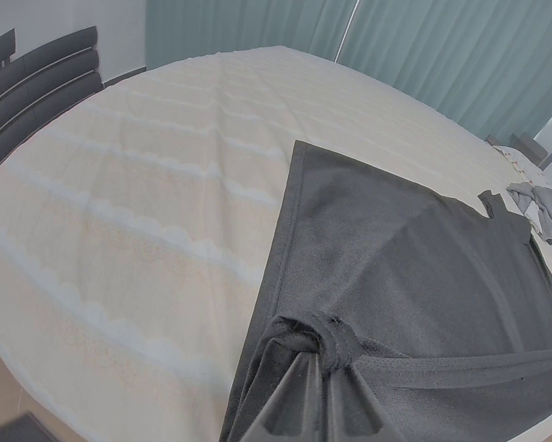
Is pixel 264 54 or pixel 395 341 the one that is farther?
pixel 264 54

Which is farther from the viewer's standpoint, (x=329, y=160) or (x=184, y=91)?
(x=184, y=91)

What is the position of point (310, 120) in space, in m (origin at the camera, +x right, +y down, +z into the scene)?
(0.055, -0.176, 0.351)

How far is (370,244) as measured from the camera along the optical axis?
0.575 feet

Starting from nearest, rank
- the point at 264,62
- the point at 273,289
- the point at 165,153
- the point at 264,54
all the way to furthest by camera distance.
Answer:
the point at 273,289
the point at 165,153
the point at 264,62
the point at 264,54

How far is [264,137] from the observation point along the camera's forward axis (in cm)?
28.4

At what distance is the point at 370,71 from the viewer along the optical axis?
3.865ft

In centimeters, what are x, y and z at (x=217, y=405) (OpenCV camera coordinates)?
(-4.0, 10.3, 9.6)

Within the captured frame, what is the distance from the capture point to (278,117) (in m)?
0.334

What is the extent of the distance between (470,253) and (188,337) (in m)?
0.312

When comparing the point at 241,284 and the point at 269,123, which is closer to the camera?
the point at 241,284

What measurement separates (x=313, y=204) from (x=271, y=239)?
0.058m

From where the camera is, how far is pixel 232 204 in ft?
0.643

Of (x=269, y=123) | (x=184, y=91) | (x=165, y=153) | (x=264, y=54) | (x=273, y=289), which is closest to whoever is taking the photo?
(x=273, y=289)

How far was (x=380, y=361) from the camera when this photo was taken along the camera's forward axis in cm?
10.7

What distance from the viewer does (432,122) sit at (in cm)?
66.0

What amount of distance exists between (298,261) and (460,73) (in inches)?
69.00

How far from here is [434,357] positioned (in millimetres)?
112

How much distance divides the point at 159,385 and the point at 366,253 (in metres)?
0.178

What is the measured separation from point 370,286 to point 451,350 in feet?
0.309

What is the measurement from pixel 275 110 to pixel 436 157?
14.74 inches

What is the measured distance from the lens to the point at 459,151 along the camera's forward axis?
1.670ft

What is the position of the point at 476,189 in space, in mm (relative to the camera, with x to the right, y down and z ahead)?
(449, -87, 349)
